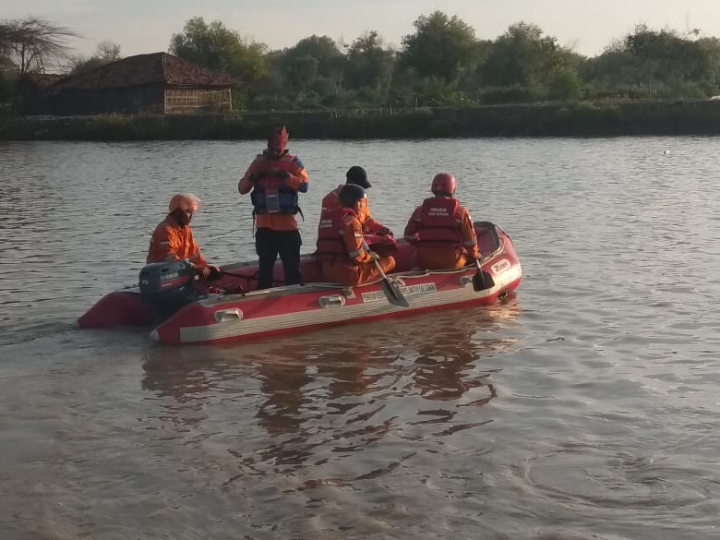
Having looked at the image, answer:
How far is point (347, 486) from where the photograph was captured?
5.51 m

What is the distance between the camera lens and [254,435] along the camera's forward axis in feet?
20.9

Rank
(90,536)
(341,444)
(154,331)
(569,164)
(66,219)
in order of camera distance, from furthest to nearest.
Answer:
(569,164) > (66,219) > (154,331) > (341,444) > (90,536)

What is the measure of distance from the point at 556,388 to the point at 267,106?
46.3 metres

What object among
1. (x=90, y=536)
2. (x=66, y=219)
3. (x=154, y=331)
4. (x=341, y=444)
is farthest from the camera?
(x=66, y=219)

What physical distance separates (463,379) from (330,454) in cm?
182

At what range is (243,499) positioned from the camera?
533 cm

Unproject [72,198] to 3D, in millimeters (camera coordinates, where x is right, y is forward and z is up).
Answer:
(-5584, 21096, 1380)

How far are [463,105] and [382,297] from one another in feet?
120

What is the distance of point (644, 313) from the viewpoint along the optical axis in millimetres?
9567

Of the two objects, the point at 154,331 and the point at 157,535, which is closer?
the point at 157,535

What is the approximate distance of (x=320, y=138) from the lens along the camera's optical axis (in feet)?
142

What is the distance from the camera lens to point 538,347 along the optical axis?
8.41 metres

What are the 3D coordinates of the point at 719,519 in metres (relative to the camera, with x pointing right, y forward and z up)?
(1.66, 5.08, -1.15)

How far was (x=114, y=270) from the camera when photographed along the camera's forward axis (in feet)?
39.9

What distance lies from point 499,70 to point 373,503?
195 ft

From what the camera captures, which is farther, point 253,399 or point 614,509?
point 253,399

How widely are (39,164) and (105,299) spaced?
948 inches

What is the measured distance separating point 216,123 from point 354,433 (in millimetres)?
39431

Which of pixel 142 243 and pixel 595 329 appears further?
pixel 142 243

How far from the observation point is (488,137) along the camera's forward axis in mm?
41025

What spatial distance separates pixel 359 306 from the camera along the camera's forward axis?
356 inches

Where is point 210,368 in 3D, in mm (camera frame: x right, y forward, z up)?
(-1087, 7889, -716)
